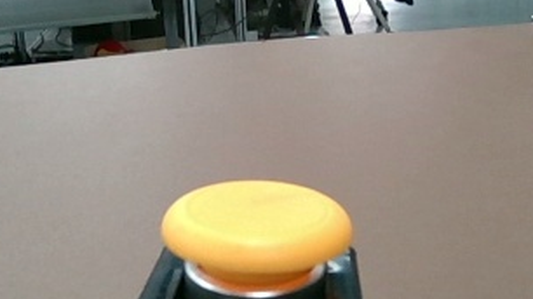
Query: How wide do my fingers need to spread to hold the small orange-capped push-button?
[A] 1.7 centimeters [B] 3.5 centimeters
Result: B
